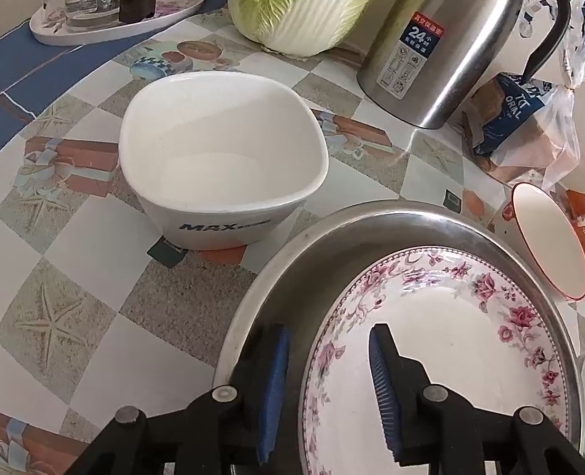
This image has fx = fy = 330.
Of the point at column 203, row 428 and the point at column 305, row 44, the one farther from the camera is the point at column 305, row 44.
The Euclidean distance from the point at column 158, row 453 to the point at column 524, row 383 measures 20.6 cm.
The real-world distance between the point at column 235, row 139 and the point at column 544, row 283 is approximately 24.5 cm.
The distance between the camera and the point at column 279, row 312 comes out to 12.4 cm.
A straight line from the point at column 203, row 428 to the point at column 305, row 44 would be 34.2 cm long.
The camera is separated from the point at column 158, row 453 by 6.3 cm.
